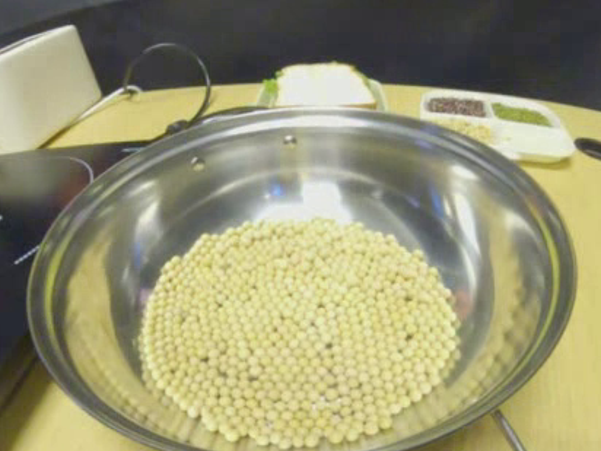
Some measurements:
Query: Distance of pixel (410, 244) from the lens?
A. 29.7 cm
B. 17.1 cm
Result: A
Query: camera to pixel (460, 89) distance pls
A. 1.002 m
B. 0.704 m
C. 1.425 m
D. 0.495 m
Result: B
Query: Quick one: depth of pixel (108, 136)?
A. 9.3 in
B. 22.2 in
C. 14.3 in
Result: B
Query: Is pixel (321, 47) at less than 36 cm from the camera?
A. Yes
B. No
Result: B
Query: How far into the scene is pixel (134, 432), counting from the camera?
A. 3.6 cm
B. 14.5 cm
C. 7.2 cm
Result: B
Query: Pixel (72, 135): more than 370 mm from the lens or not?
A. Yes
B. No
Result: A
